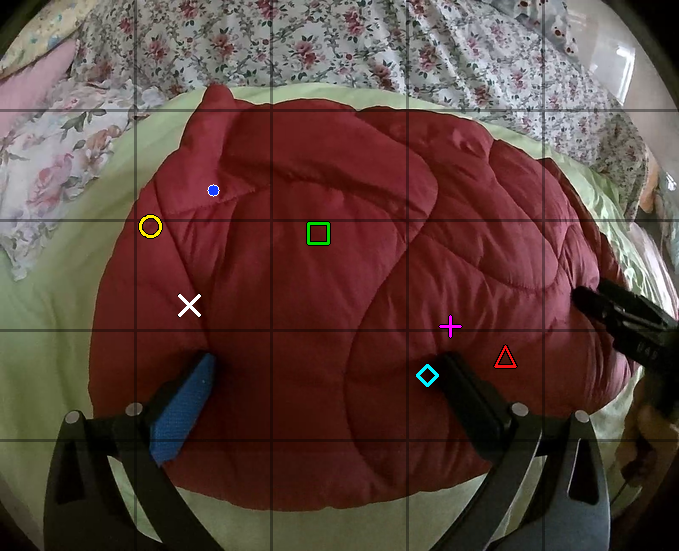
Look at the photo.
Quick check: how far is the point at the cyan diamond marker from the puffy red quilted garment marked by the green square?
79 millimetres
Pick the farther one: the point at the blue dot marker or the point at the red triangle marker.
the point at the blue dot marker
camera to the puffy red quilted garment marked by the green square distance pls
119 millimetres
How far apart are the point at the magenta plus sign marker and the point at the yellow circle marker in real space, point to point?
156 millimetres
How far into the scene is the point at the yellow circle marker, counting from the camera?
115 millimetres
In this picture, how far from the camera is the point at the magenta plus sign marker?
102 millimetres
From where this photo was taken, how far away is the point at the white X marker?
103 millimetres
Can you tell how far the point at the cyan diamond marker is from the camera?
97 millimetres
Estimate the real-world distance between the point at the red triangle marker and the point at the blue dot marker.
179 millimetres
